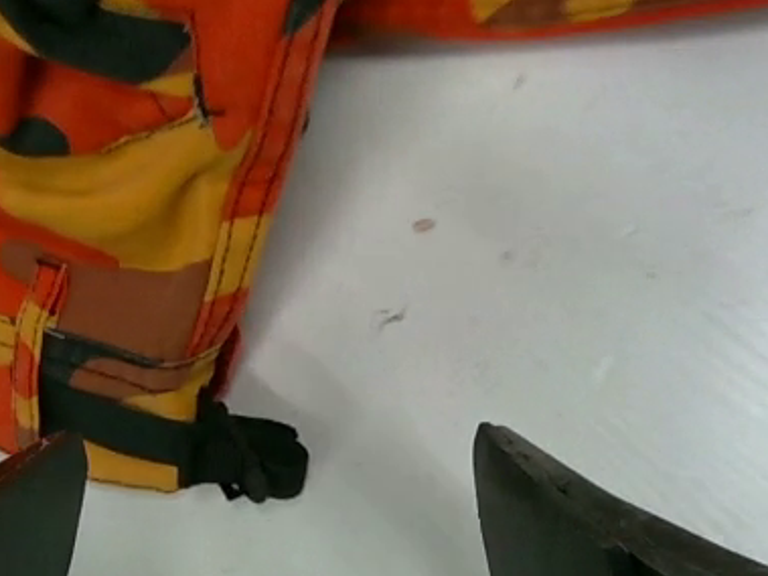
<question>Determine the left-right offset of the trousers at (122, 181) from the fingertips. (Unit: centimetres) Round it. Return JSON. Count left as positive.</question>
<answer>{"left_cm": 3}</answer>
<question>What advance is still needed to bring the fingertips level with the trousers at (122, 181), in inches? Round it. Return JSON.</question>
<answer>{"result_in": 2}</answer>
